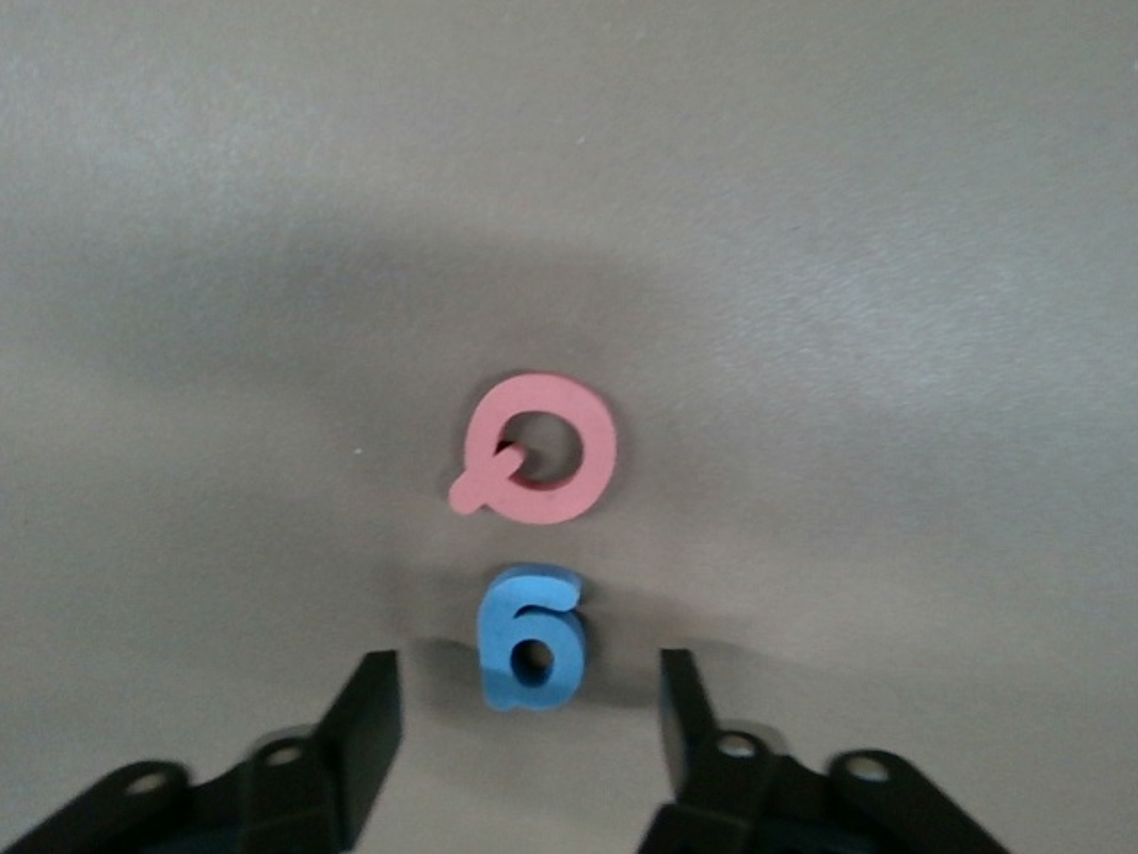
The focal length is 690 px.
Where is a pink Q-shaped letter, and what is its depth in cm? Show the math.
Location: (491, 484)
Edge pixels: (526, 521), (548, 373)
Span in the image = sqrt((548 - 526)^2 + (521 - 373)^2) = 150 px
True span: about 3.2 cm
Distance from the camera = focal length * true span / span in the image = 690 * 3.2 / 150 = 14.7 cm
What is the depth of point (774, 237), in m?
0.145
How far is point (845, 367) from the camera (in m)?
0.149
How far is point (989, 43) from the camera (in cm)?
13.7
